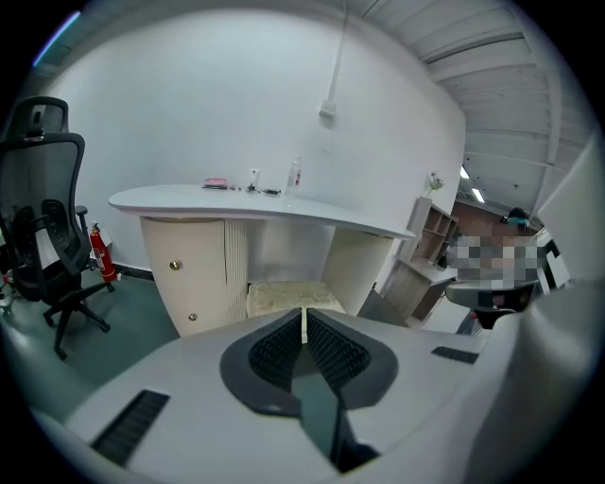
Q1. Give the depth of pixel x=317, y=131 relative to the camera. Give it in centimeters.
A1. Around 71.3 cm.

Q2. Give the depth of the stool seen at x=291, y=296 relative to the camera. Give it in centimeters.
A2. Around 51.3 cm.

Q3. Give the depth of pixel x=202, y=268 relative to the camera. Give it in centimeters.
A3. Around 34.2 cm.

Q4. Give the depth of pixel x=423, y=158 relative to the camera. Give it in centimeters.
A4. Around 95.2 cm.

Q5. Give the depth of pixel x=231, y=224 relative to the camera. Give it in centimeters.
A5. Around 37.1 cm.

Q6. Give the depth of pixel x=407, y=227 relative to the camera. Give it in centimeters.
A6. Around 117.6 cm.

